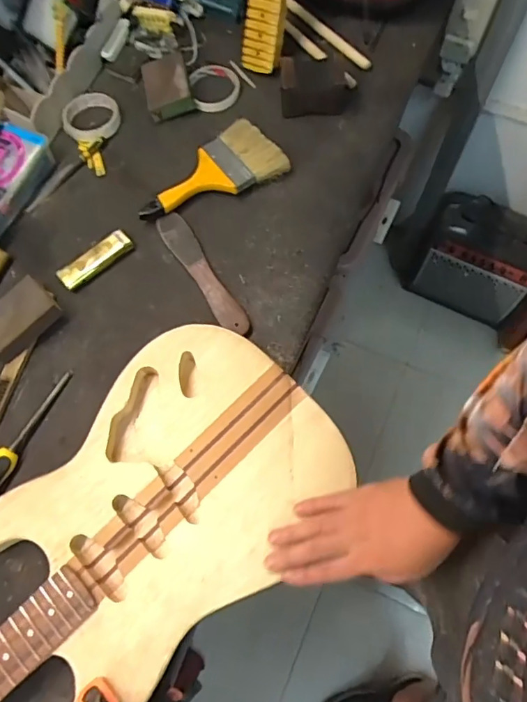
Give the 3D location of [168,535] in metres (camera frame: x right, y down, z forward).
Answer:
(-0.106, 0.207, 0.546)

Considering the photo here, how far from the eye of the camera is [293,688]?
4.077 ft

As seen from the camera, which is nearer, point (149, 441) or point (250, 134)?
point (149, 441)

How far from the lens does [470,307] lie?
1385mm

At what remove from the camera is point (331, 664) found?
127.3cm

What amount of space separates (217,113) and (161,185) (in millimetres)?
158

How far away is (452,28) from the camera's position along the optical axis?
90.6cm

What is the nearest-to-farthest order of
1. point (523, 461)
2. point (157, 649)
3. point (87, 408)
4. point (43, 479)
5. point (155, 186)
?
point (523, 461)
point (157, 649)
point (43, 479)
point (87, 408)
point (155, 186)

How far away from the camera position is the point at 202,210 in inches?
28.06

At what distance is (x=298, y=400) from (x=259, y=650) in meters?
0.970

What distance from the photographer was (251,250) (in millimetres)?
698

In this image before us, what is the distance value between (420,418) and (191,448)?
1.029 meters

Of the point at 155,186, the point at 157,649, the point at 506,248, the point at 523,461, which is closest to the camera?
the point at 523,461

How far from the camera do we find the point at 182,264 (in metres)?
0.688

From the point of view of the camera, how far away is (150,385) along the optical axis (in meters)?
0.615

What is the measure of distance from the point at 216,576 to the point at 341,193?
1.781 feet

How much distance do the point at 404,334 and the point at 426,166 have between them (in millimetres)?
461

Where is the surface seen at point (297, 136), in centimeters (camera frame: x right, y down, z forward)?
(5.1, -32.7, 74.3)

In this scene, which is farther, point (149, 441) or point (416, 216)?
point (416, 216)

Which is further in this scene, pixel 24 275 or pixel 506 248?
pixel 506 248

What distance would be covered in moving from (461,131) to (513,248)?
1.029ft

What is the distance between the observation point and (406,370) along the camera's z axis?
144.4 centimetres

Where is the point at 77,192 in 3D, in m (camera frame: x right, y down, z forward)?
(-0.279, -0.237, 0.730)
